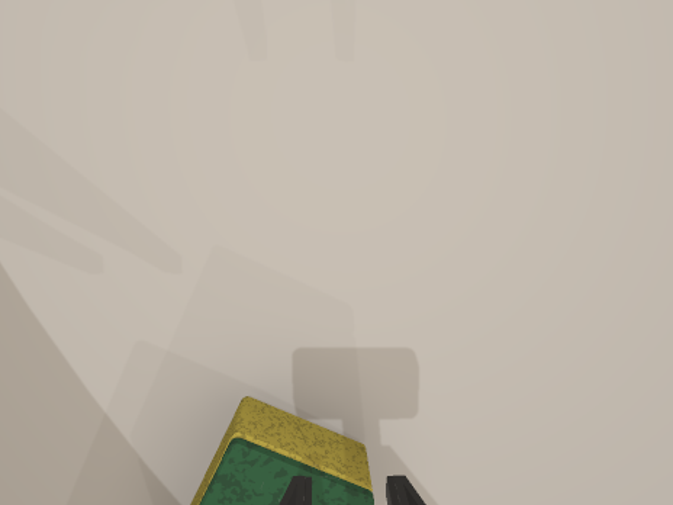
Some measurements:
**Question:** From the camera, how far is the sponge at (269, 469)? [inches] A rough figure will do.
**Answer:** 7 inches.

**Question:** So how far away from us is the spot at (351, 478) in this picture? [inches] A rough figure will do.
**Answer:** 8 inches.

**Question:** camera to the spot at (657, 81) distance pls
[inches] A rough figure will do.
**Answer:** 8 inches.

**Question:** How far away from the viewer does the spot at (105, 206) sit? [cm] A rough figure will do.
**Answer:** 20 centimeters.

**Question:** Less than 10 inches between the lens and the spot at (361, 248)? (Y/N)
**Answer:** Y.

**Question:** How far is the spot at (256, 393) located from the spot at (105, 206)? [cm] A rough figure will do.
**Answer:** 10 centimeters.

